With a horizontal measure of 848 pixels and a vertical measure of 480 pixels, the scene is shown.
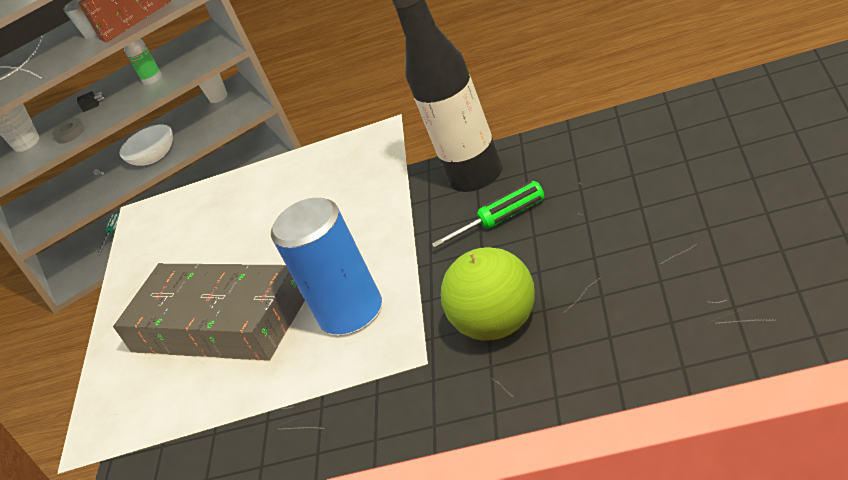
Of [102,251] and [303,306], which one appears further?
[102,251]

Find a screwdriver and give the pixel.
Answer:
[503, 208]

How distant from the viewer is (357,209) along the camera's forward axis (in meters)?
1.213

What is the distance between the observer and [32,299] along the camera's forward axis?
8.979 feet

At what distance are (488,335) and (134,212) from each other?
58.1 centimetres

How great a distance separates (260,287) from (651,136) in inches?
16.50

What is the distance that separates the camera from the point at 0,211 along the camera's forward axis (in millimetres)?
2696

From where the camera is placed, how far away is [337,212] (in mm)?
1008

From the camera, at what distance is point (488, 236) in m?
1.105

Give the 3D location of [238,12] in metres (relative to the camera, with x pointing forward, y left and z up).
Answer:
(3.614, 0.594, 0.729)

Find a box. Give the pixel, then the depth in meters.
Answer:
[211, 311], 1.093 meters

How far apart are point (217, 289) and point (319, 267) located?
0.159 metres

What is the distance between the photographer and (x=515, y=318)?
956 mm

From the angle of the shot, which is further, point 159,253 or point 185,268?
point 159,253

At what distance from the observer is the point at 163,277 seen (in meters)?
1.165

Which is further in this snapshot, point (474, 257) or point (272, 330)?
point (272, 330)

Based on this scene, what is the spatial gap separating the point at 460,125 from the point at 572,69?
165.1 centimetres

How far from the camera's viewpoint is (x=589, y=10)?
2.894m

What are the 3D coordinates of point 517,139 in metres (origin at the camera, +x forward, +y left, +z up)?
(1.213, -0.101, 0.108)
